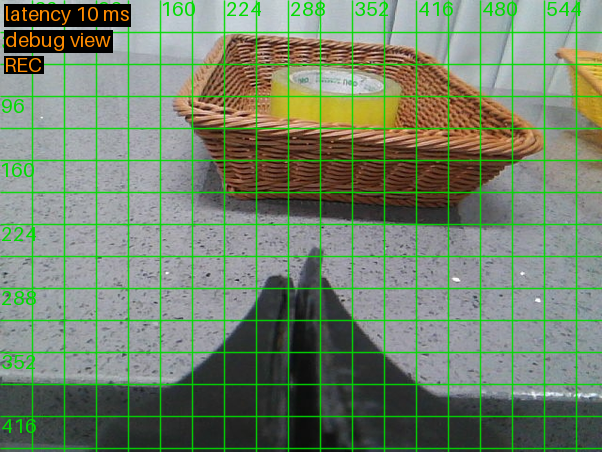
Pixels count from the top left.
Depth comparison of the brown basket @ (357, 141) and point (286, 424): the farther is the brown basket @ (357, 141).
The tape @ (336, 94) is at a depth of 35 centimeters.
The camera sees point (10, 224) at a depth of 27 centimeters.
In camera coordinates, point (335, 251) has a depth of 27 centimeters.
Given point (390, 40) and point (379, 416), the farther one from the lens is point (390, 40).
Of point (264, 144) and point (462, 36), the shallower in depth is point (264, 144).
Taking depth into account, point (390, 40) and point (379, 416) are 74 centimeters apart.
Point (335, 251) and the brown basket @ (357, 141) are 7 centimeters apart.
